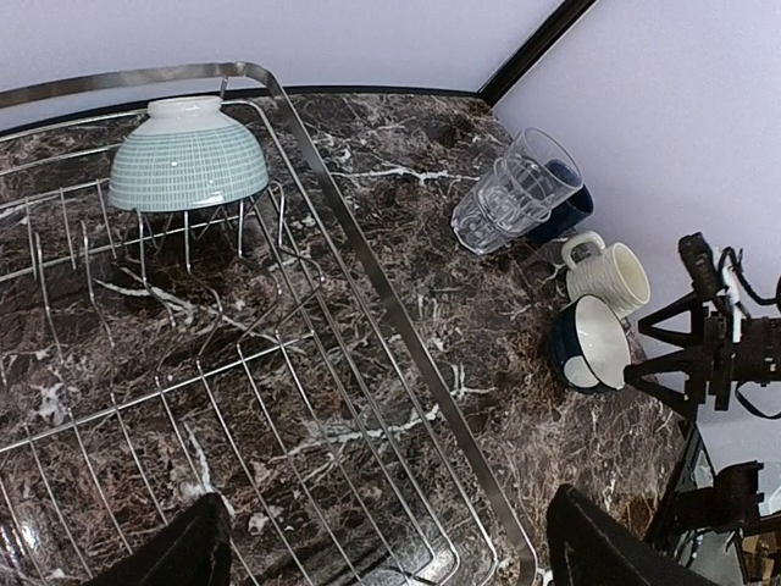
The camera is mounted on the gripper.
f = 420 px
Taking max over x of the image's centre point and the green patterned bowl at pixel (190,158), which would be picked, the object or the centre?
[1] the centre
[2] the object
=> 1
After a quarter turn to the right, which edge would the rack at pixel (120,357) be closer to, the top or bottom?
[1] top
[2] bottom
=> 1
